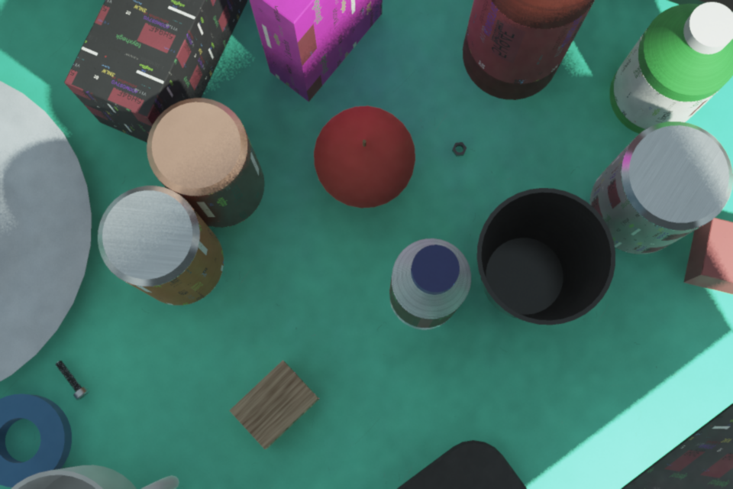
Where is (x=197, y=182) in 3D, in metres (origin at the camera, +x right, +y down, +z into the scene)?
(-0.110, -0.040, 0.680)

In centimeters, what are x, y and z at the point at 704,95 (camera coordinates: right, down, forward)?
(22.9, -10.1, 71.3)

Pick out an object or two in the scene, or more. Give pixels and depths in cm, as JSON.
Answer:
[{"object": "can", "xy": [160, 245], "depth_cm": 67.3}, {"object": "cup", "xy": [545, 257], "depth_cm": 79.1}]

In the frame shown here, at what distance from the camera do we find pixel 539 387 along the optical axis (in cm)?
77.9

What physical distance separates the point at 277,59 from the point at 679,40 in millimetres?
280

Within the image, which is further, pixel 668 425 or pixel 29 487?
pixel 668 425

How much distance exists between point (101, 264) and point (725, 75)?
0.468 m

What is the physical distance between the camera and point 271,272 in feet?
2.603

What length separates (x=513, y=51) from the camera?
28.13 inches

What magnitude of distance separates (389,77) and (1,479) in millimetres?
413

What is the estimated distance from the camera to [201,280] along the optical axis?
0.734 meters

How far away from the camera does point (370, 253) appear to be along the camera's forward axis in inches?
31.33

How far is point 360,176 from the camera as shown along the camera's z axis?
740 mm

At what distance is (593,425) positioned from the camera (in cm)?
77.4

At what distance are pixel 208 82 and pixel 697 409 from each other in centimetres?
44.6

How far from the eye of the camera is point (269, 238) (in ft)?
2.617

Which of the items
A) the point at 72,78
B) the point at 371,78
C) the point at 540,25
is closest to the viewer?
the point at 540,25

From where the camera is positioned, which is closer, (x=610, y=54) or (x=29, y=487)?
(x=29, y=487)
